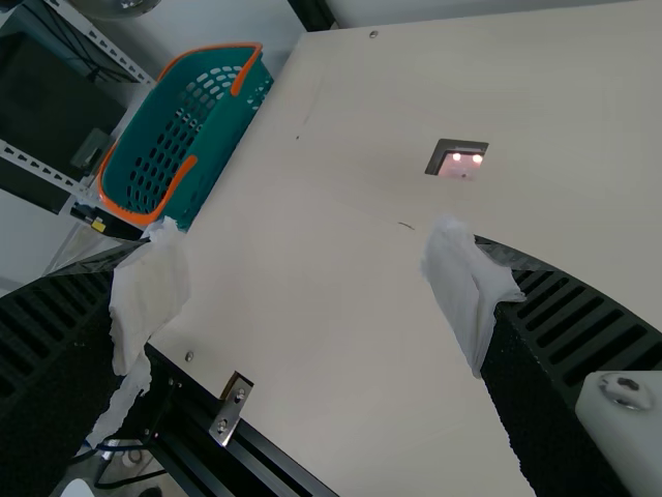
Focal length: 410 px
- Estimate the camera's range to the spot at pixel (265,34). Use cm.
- 87.3 centimetres
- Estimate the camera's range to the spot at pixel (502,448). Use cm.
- 33.7 centimetres
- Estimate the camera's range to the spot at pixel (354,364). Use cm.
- 43.3 centimetres
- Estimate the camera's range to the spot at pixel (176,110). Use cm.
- 86.1 centimetres
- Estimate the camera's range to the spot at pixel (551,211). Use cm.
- 39.4 centimetres
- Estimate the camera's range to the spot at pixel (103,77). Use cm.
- 124.3 centimetres
